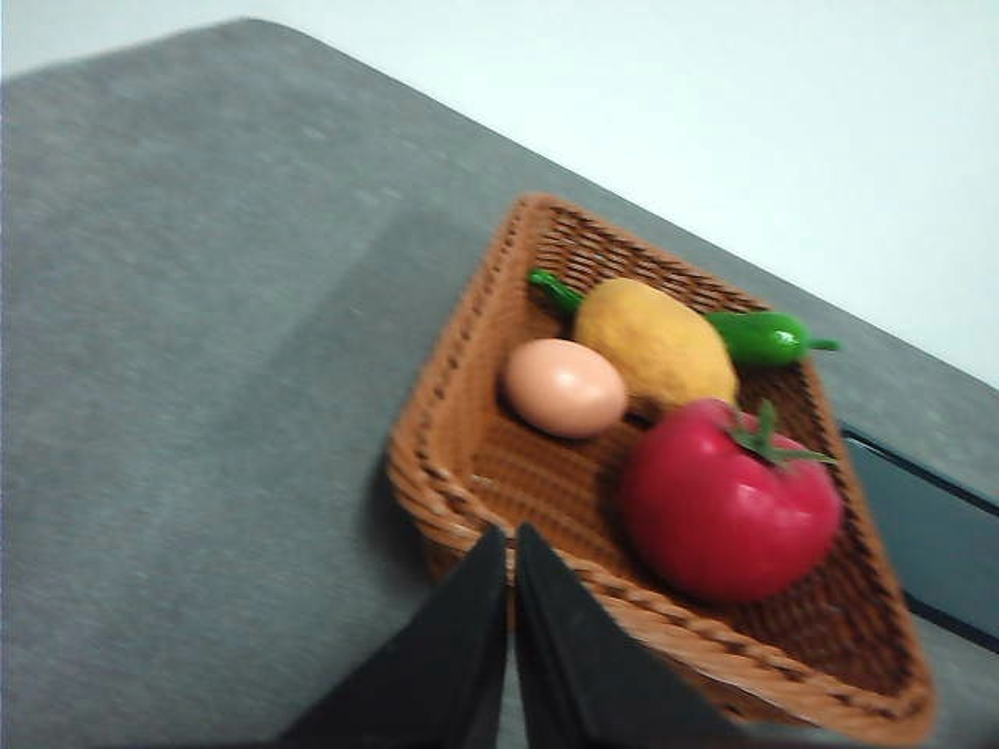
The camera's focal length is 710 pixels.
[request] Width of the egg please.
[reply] approx. 4.3 cm
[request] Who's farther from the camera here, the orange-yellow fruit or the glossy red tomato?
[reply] the orange-yellow fruit
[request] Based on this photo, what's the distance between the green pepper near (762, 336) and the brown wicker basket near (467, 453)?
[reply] approx. 19.9 cm
